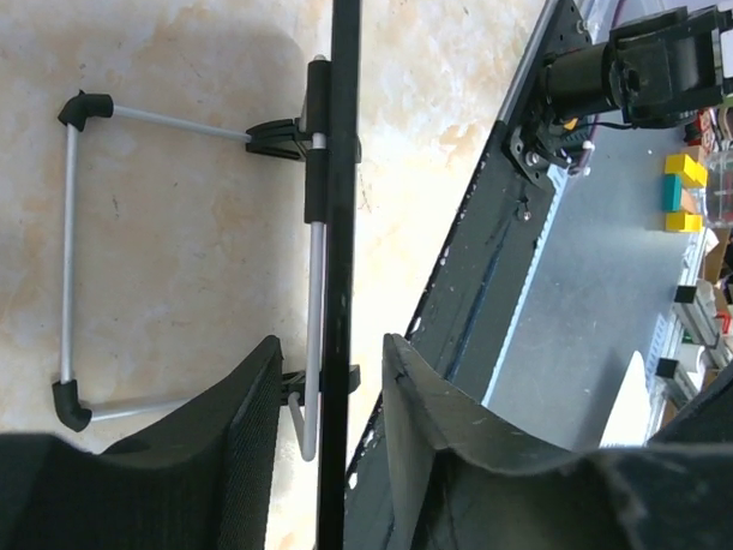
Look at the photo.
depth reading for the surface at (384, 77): 375 mm
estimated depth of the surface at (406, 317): 404 mm
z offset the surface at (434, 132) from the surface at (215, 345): 127 mm
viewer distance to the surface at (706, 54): 404 mm
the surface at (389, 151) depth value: 382 mm
